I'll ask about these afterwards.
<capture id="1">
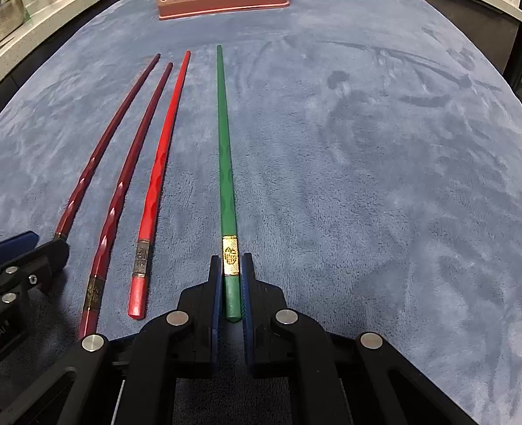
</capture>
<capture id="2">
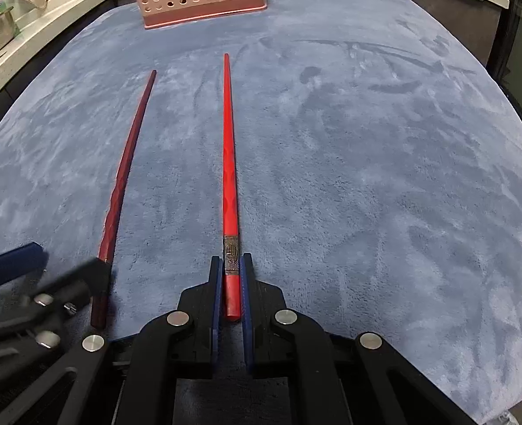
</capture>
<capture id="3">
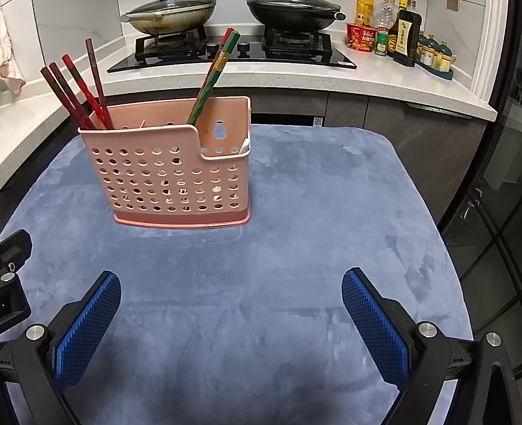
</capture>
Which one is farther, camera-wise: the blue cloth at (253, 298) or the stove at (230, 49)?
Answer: the blue cloth
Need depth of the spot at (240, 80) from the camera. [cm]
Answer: about 62.2 centimeters
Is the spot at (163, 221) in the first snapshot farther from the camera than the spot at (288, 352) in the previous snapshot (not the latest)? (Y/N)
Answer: Y
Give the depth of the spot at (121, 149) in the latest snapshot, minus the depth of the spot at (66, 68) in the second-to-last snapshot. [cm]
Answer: -5.0 centimeters
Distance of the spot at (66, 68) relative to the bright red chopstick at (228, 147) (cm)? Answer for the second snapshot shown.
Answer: about 35.9 centimeters
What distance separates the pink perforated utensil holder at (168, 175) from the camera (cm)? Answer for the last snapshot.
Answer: about 27.8 centimeters
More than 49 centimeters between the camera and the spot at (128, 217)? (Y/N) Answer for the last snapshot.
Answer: N
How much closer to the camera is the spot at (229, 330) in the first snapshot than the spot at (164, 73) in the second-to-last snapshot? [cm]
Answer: 12.3 centimeters
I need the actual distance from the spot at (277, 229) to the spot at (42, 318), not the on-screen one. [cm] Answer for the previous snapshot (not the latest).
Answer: about 11.8 centimeters
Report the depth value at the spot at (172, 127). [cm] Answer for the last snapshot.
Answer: about 23.4 centimeters
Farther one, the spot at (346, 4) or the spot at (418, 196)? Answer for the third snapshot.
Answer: the spot at (346, 4)
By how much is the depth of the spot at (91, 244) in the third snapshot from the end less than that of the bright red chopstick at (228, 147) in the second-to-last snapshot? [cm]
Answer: 3.3 centimeters
